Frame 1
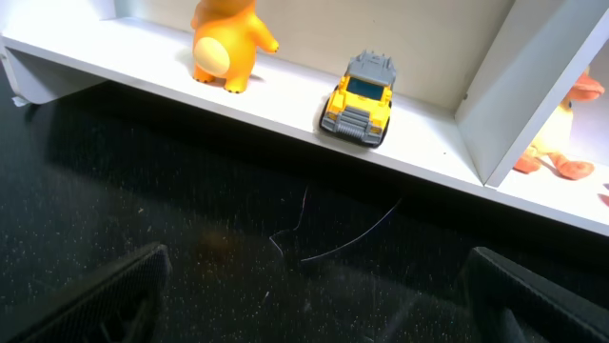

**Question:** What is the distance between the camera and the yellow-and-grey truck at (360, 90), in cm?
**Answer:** 27.7

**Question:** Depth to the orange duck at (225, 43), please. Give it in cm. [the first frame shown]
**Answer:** 30.2

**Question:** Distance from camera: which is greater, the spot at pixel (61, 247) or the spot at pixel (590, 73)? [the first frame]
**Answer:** spot at pixel (590, 73)

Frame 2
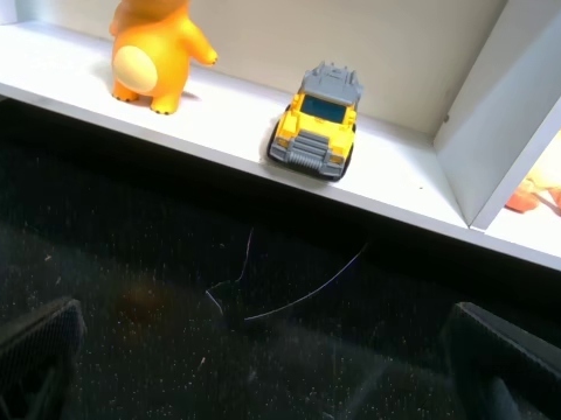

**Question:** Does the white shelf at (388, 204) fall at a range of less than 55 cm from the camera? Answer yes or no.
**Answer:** Yes

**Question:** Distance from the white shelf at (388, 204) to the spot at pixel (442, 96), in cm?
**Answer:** 20.6

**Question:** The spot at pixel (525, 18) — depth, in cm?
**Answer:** 32.5

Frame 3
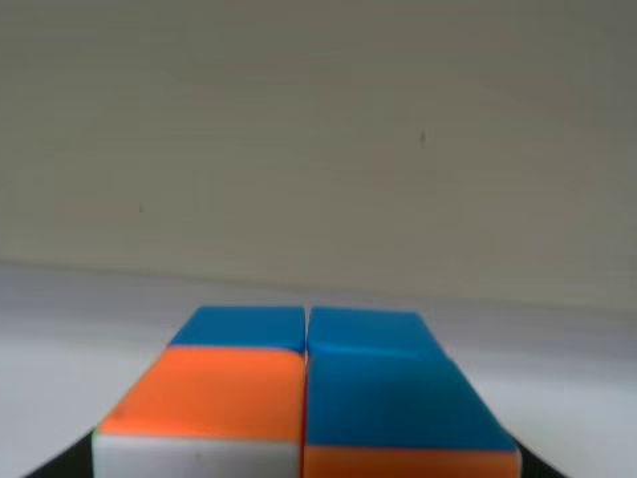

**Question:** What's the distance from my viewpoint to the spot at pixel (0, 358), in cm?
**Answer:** 19.7

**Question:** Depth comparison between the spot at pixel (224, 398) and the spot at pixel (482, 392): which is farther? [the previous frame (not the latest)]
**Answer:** spot at pixel (224, 398)

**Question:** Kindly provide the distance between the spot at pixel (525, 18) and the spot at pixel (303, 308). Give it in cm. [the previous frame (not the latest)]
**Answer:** 29.5

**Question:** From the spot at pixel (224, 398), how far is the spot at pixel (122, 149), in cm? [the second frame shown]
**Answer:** 32.1

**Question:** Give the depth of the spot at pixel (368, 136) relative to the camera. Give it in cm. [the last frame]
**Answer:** 22.5

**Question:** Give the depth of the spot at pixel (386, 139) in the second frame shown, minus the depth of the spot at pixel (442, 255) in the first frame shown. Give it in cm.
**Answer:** 8.9

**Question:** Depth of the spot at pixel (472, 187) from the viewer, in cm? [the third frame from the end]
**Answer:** 29.0

